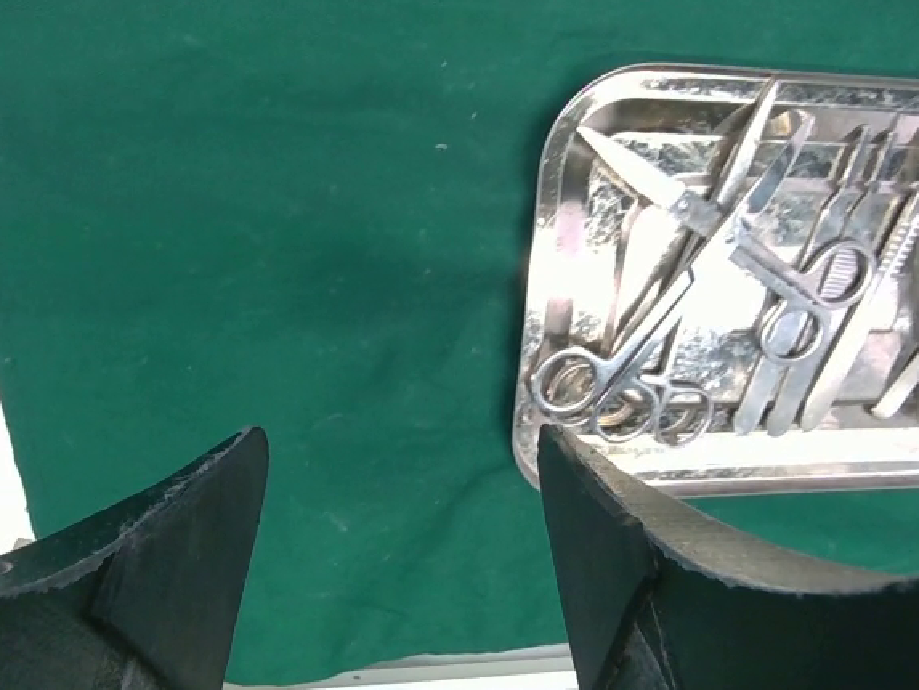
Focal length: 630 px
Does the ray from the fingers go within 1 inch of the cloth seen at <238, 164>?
No
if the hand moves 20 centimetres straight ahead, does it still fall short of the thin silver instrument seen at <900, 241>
No
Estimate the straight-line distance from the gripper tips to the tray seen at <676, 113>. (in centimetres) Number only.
15
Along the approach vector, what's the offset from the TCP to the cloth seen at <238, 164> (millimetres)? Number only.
96
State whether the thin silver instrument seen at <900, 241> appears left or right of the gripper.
right
